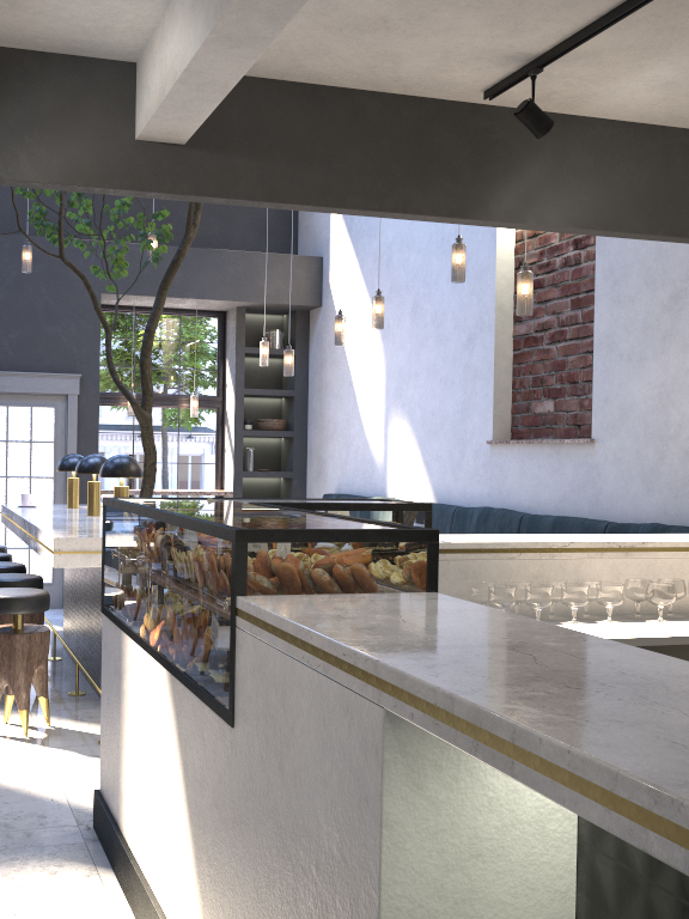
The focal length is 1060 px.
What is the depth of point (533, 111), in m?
4.034
